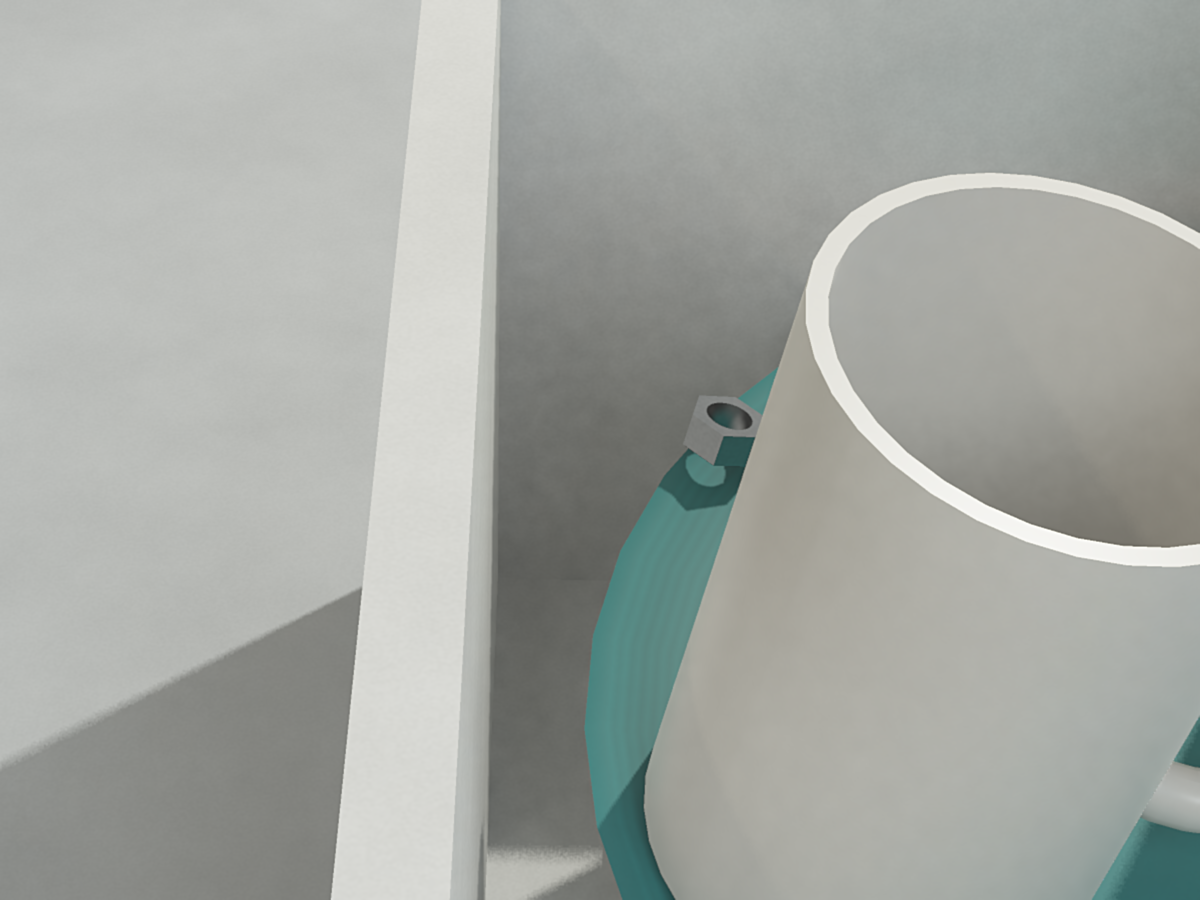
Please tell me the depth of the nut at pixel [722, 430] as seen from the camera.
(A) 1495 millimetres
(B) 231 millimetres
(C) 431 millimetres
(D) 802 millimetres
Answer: C
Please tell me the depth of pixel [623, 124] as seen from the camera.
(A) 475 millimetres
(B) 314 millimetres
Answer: A
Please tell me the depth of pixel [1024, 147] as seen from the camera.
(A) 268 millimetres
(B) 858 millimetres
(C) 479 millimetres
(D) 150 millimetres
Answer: C
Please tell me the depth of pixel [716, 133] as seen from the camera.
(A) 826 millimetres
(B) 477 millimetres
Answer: B
